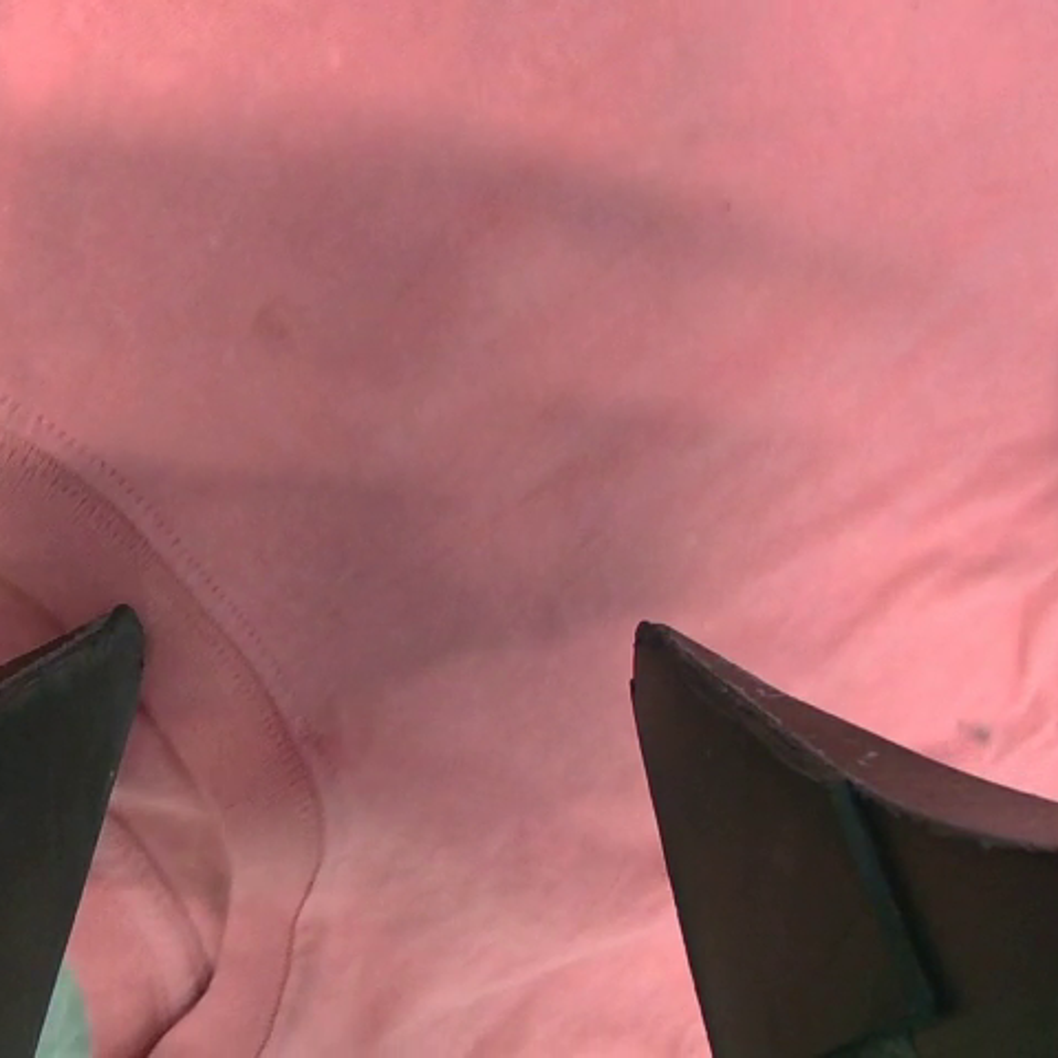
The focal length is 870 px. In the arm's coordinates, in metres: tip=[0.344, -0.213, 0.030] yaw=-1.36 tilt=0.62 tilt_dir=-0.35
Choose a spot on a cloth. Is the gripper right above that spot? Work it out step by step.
Cloth: at (406, 347)
Going straight down, the gripper lands at: (351, 595)
Offset right in the image ≈ 0.010 m
Offset up in the image ≈ 0.047 m
Image right, in the arm's axes = (cos(yaw), sin(yaw)) = (cos(-1.36), sin(-1.36)) = (0.209, -0.978)
Image up, in the arm's axes = (-sin(yaw), cos(yaw)) = (0.978, 0.209)
Move = offset right × image right + offset up × image up = 0.010 × (0.209, -0.978) + 0.047 × (0.978, 0.209) = (0.048, 0.000) m
Goal = tip + move = (0.344, -0.213) + (0.048, 0.000) = (0.392, -0.213) m
Distance to move = √(0.048² + 0.000²) = 0.048 m
Lined up (within 0.02 m)? 0.048 ≥ 0.02, so no
